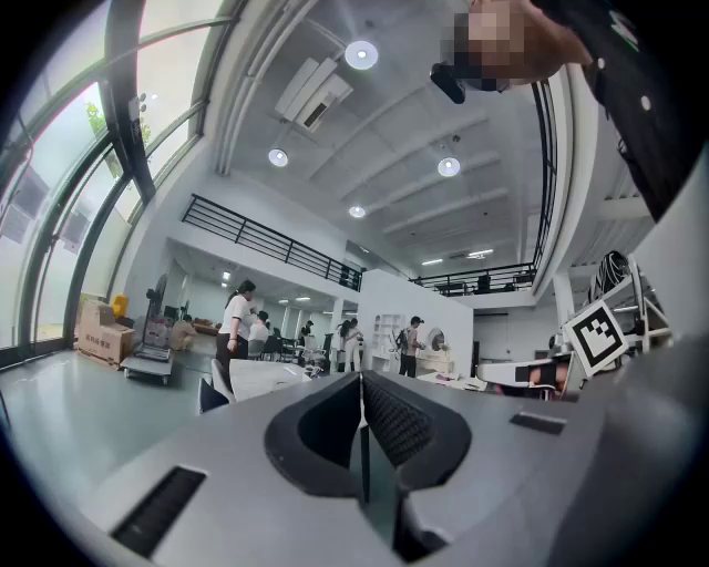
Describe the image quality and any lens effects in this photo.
The view has strong fisheye distortion with dark corners, and one person's face is pixelated.
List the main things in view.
There is a black two-fingered gripper, several people, cardboard boxes, a flat cart, large windows, round ceiling lights, a balcony railing and a black-and-white square marker.
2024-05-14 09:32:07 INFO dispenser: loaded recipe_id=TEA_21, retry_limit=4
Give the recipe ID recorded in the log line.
The recipe ID is TEA_21.
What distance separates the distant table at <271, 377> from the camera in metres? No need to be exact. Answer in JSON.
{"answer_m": 1.0}
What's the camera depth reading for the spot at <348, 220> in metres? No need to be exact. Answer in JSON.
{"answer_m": 6.5}
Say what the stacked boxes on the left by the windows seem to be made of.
Brown cardboard
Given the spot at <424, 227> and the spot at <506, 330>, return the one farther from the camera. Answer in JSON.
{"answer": "spot at <424, 227>"}
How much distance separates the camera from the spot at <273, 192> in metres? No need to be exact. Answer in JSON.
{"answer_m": 4.6}
